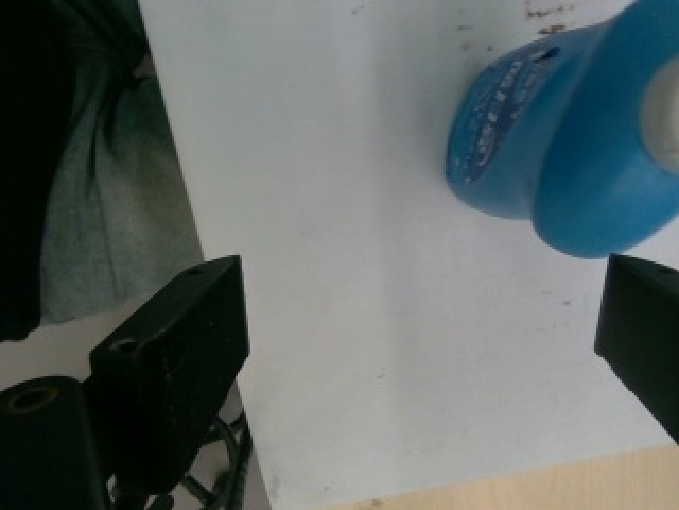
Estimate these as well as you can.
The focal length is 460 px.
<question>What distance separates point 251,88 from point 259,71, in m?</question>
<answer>0.011 m</answer>
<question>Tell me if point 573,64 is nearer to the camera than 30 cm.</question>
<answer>yes</answer>
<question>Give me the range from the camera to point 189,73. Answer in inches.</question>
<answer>11.0 in</answer>
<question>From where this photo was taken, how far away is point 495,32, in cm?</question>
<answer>26.8 cm</answer>
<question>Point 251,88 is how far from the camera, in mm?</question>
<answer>280 mm</answer>
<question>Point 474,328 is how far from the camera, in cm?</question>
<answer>31.3 cm</answer>
